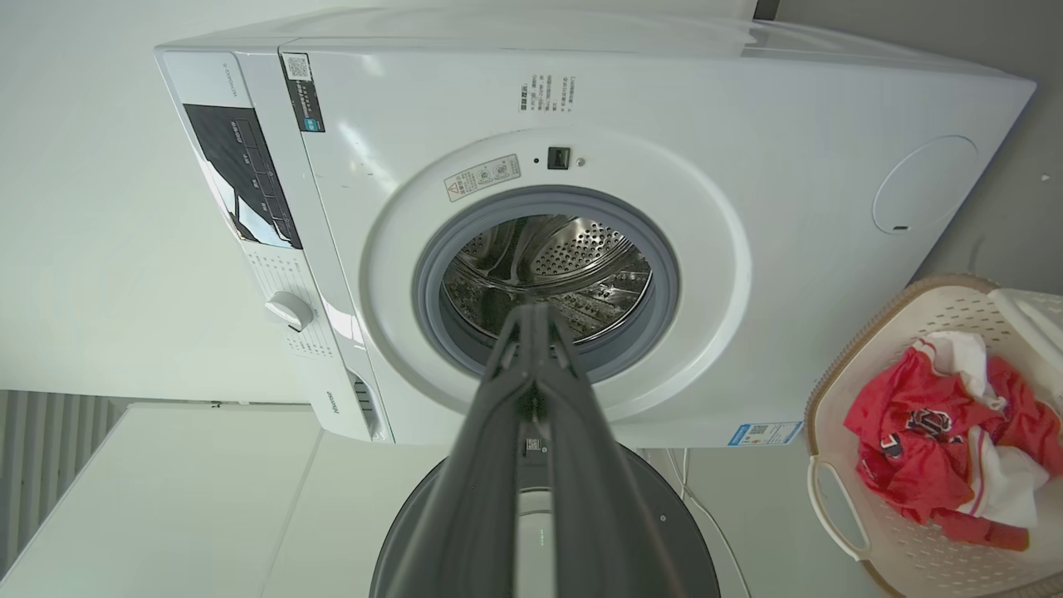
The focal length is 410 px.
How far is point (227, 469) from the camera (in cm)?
133.3
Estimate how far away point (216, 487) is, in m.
1.28
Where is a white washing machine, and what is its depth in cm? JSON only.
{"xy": [692, 177], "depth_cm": 42.5}
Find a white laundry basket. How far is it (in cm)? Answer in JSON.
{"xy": [920, 566], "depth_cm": 39.8}
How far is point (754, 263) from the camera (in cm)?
47.6
